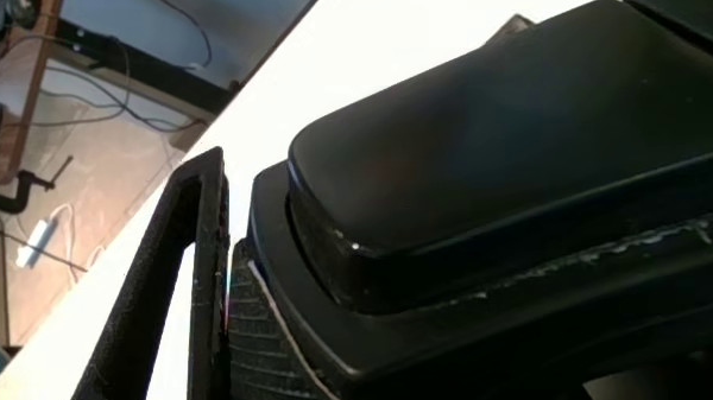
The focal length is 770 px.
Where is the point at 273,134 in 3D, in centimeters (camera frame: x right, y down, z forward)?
(-5.7, -4.4, 51.8)

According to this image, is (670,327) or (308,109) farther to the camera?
(308,109)

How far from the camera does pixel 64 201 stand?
2.602m

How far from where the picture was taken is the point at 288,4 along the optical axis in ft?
6.390

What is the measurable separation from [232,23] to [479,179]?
1.944 metres

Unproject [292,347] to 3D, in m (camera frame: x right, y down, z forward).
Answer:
(-0.006, 0.014, 0.073)

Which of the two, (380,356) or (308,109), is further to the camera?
(308,109)

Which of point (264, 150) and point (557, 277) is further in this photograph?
point (264, 150)

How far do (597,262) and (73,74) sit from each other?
4.885 feet

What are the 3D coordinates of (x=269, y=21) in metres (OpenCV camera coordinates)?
(-0.229, -0.454, 1.973)

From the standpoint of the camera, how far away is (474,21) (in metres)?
0.418

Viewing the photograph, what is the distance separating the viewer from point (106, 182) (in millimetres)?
2442

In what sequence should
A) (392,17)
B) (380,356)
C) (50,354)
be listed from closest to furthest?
(380,356)
(392,17)
(50,354)

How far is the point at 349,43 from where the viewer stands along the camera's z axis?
47.7cm

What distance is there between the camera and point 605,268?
2.69 inches

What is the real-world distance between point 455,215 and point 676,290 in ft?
0.062

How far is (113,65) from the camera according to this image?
1.399 meters

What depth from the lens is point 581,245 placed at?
0.229 feet

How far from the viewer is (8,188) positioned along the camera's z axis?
1.168 meters

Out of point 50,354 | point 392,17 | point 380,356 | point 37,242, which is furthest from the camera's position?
point 37,242

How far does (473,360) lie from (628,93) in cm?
3.1
